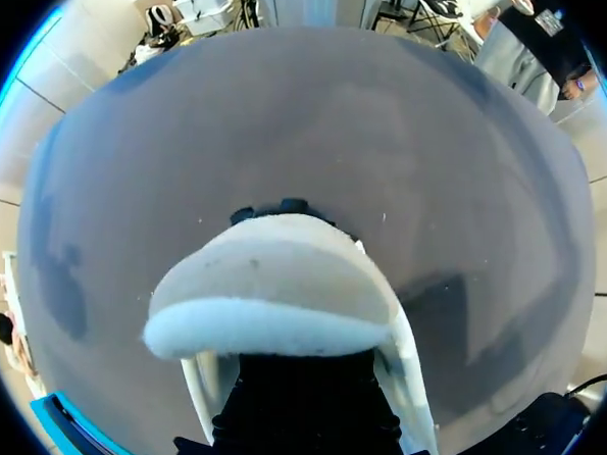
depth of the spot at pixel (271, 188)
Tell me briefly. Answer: About 149 mm.
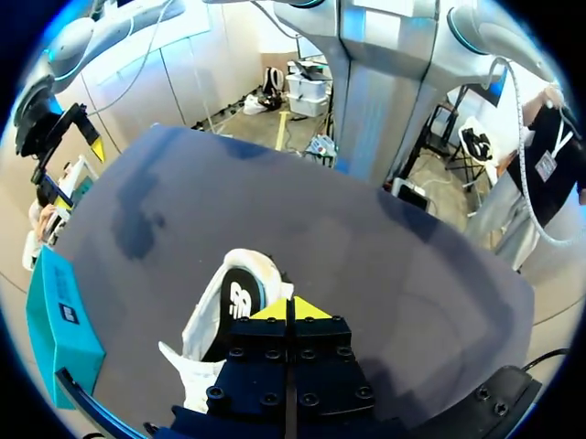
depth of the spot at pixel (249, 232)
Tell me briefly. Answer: About 337 mm.
